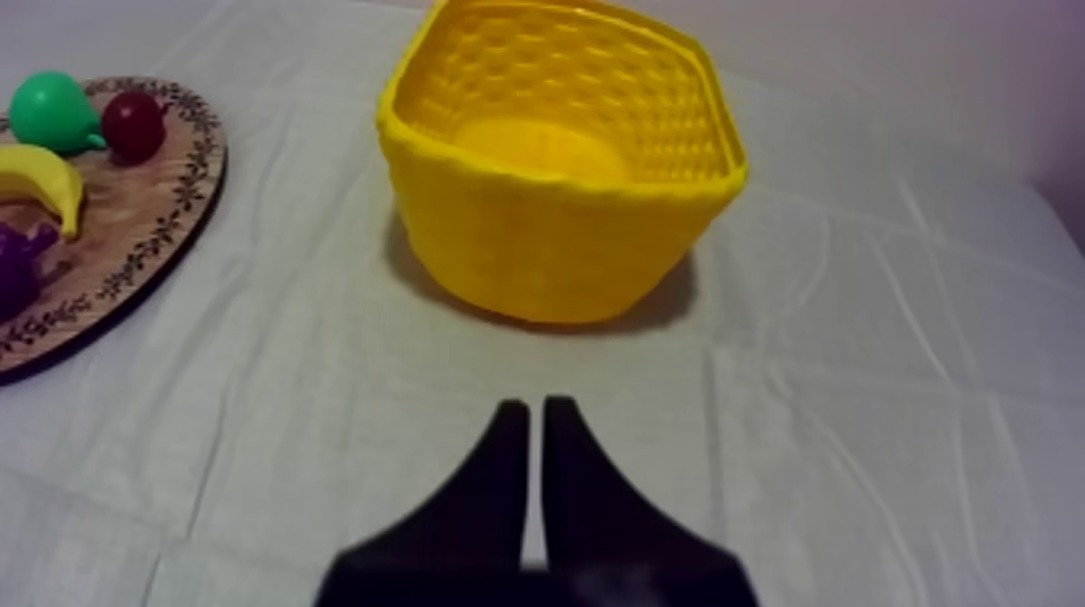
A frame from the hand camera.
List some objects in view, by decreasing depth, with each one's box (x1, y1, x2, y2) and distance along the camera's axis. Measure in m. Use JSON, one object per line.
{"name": "yellow plastic basket", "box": [376, 0, 748, 323], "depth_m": 0.430}
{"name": "red toy cherry", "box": [102, 92, 165, 165], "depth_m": 0.340}
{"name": "green toy fruit", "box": [8, 71, 105, 153], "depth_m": 0.324}
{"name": "round wooden tray", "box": [0, 77, 226, 384], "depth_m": 0.321}
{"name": "yellow toy banana", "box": [0, 144, 84, 239], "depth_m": 0.300}

